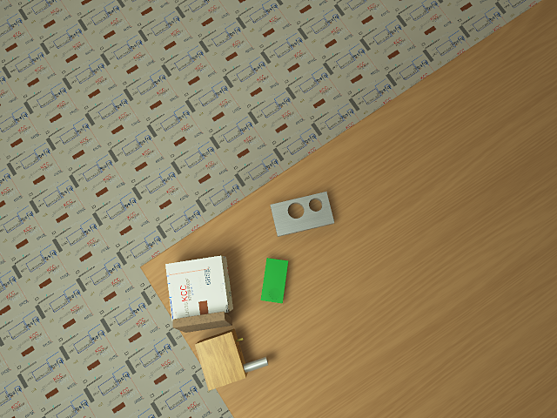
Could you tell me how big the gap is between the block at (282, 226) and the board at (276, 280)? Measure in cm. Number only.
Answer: 4.6
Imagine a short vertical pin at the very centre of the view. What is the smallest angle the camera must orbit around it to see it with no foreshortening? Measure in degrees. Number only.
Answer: 82
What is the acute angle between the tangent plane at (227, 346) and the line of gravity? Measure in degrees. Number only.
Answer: 90
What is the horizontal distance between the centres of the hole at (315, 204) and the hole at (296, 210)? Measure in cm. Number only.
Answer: 4.3
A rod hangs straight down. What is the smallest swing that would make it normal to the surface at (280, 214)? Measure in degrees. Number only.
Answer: 0
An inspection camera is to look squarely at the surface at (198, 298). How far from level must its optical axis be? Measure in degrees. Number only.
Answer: 90
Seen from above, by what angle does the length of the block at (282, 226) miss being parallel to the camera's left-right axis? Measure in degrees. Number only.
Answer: 13
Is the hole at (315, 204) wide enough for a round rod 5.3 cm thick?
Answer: no
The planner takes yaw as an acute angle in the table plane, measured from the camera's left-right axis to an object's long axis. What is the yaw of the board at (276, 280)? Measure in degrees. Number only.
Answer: 82
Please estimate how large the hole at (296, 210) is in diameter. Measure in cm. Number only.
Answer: 3.4
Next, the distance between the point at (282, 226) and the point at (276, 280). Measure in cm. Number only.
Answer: 11.1
